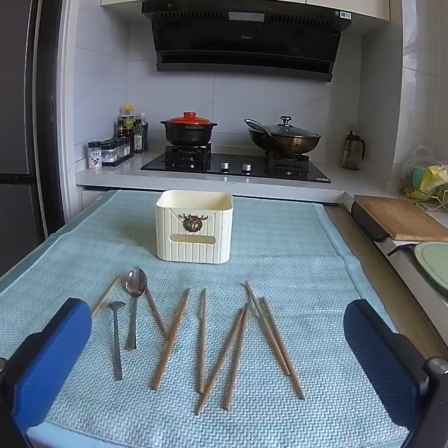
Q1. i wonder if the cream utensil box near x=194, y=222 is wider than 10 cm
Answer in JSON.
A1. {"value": true}

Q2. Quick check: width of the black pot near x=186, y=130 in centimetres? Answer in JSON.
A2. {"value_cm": 20.5}

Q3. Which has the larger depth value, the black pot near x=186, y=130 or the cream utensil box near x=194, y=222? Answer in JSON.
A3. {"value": "black pot"}

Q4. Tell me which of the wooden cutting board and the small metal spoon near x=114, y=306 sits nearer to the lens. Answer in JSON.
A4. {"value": "small metal spoon"}

